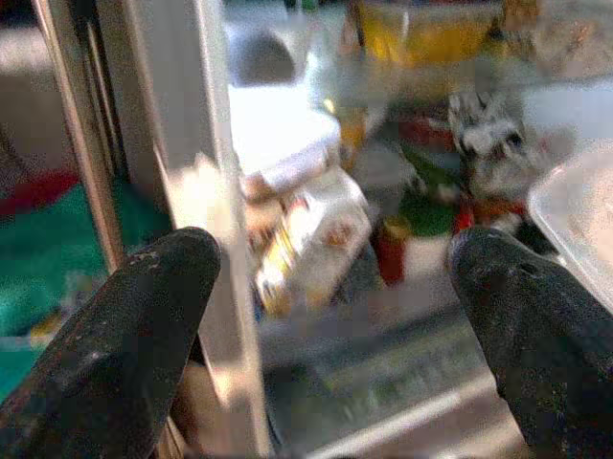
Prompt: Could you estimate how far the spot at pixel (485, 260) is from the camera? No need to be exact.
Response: 0.09 metres

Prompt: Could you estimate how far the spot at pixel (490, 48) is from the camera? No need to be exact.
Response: 0.50 metres

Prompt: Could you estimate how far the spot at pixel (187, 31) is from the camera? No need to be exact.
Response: 0.14 metres

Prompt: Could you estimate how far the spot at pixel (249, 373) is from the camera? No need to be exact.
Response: 0.26 metres

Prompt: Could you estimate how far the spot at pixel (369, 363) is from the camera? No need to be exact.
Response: 0.54 metres

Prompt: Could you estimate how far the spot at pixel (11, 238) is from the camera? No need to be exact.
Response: 0.45 metres

